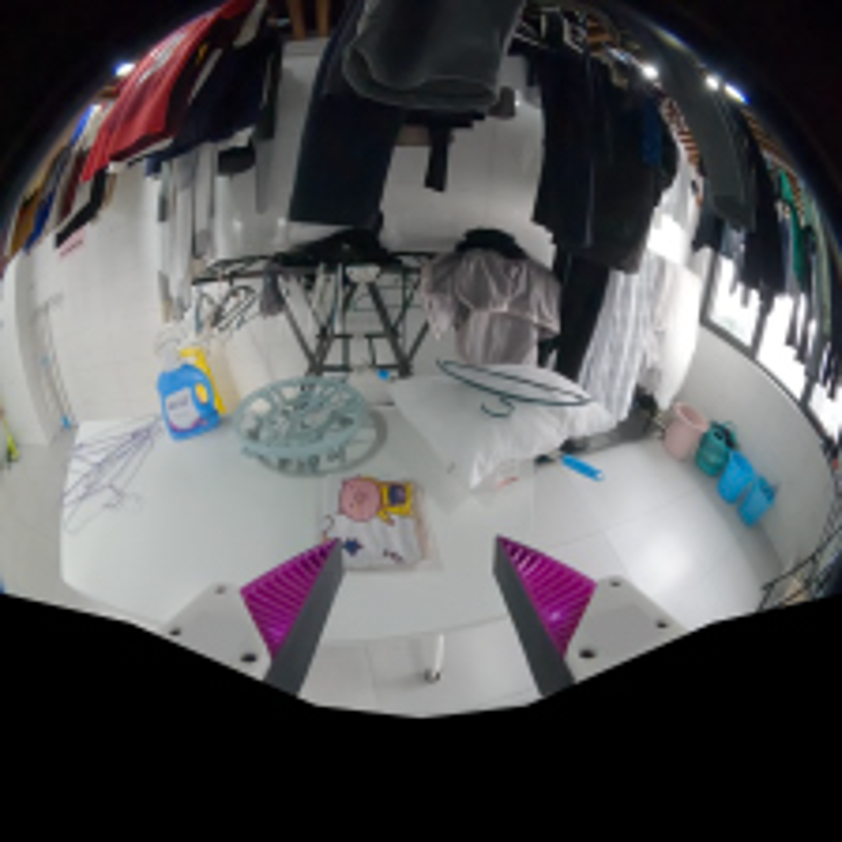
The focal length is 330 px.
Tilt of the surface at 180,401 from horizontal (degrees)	89 deg
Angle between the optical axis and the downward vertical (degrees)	56 deg
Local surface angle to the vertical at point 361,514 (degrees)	89 deg
